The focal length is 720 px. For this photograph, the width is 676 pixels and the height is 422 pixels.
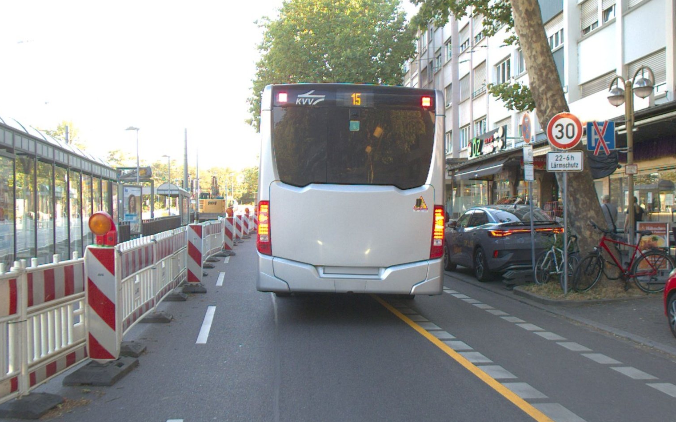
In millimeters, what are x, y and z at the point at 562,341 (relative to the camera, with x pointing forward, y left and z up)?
(8657, -2723, -1518)

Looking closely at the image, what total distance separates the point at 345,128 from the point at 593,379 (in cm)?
424

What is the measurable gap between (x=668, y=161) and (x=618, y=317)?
37.1ft

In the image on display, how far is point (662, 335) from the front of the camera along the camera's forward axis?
349 inches

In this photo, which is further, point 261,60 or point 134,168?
point 261,60

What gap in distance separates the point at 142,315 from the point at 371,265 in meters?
2.92

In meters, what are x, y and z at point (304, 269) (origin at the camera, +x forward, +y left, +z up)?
(9.15, 0.43, -0.71)

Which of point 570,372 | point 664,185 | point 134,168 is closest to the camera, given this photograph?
point 570,372

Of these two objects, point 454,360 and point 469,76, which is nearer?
point 454,360

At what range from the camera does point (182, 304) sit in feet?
37.4

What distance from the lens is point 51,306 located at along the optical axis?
19.8 ft

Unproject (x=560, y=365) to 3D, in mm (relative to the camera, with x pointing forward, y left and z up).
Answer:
(7291, -2283, -1508)

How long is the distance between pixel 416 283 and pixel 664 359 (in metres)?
3.03

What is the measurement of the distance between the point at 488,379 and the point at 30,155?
9978 millimetres

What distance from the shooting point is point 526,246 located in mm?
12242

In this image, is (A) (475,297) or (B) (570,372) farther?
(A) (475,297)

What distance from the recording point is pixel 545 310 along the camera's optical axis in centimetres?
1145

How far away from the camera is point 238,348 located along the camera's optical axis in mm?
8058

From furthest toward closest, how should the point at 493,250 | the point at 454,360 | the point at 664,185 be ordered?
the point at 664,185 → the point at 493,250 → the point at 454,360

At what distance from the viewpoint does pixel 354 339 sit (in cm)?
863

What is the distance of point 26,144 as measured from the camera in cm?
1266

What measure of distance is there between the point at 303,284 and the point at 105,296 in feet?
10.2

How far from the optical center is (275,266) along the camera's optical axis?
9194mm
